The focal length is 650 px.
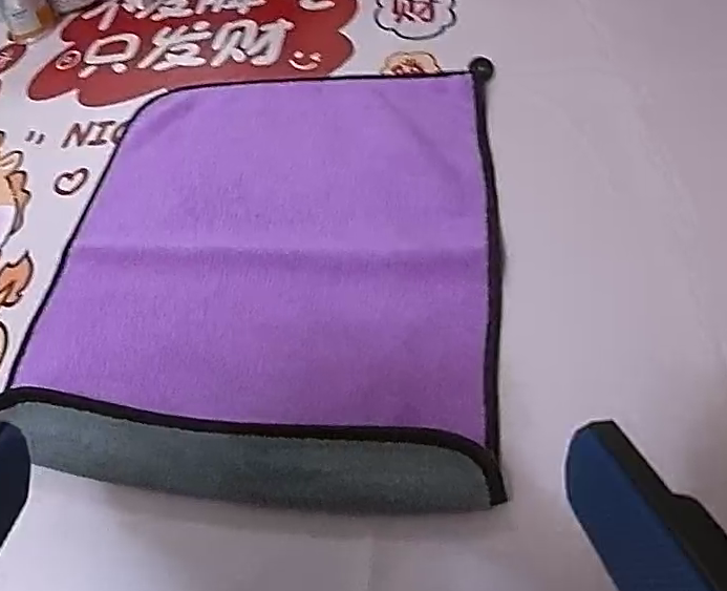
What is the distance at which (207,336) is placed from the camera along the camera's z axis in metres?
0.375

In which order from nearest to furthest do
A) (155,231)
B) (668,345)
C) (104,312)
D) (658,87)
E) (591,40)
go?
(668,345), (104,312), (155,231), (658,87), (591,40)

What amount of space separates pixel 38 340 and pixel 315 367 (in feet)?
0.610

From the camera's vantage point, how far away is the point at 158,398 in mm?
353

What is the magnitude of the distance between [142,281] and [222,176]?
10.1 centimetres

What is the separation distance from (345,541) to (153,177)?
0.299m

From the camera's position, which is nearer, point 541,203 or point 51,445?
point 51,445

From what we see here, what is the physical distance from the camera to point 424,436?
12.57 inches

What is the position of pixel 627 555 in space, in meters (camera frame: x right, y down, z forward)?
(0.045, 0.044, 0.096)

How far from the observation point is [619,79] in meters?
0.488

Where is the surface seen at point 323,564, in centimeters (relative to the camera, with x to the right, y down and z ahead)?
(-1.7, 13.5, 30.2)

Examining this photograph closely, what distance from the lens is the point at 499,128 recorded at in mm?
463

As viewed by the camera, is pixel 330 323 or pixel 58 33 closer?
pixel 330 323

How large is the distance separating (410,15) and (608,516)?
549mm

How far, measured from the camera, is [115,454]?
0.326 m

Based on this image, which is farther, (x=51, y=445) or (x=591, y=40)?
(x=591, y=40)

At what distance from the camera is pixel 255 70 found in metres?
0.532

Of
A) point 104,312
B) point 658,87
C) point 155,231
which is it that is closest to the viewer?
point 104,312

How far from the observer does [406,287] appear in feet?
1.268

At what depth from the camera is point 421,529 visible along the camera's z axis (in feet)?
1.010

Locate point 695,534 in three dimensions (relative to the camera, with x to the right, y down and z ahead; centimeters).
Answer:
(5.1, 3.7, 8.4)

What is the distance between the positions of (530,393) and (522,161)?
0.179 m

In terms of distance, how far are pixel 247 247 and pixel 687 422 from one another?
0.961 ft
